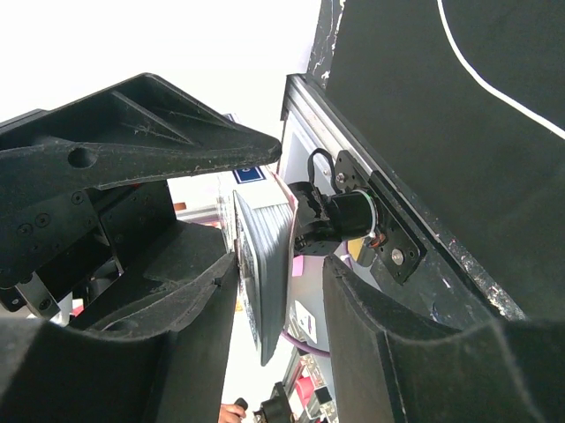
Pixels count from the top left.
Question: How far off is point (511, 403) from point (349, 98)? Answer in mm. Roughly is fine. Reply in plain English.
Answer: It comes to 478 mm.

Question: Can you measure point (264, 119) to point (472, 61)? Answer in mm. Roughly is fine. Reply in plain English.
Answer: Approximately 442 mm.

Question: Which of point (264, 119) or point (349, 98) is the shorter distance from the camera? Reply in plain English.
Answer: Point (349, 98) is closer to the camera.

Question: Is point (219, 376) more than 200 mm from where the picture was taken? Reply YES or NO.
Answer: NO

Question: Report the depth value at point (346, 194). Answer in mm. Roughly is fine. Reply in plain English.
Answer: Looks like 449 mm.

Question: What's the range from the camera to point (511, 403)? Answer in mm. Roughly is fine. Reply in plain English.
Answer: About 33 mm from the camera.

Question: So how far is point (366, 127) from point (346, 194)? Answer in mm. Roughly is fine. Reply in plain English.
Answer: Just about 90 mm.

